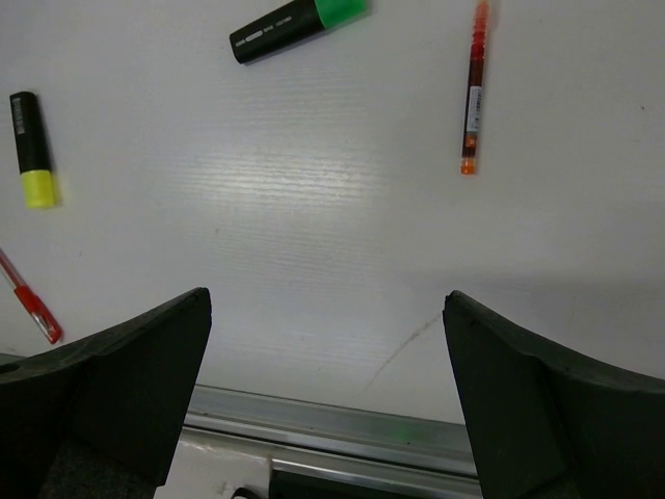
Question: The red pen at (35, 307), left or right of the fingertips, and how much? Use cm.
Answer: left by 29.3 cm

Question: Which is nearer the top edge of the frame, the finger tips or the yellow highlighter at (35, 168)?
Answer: the yellow highlighter at (35, 168)

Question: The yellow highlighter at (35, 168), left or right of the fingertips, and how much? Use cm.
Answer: left by 27.3 cm

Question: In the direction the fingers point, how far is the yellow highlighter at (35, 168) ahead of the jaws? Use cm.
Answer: approx. 20.6 cm

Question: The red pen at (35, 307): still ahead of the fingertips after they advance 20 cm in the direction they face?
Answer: no

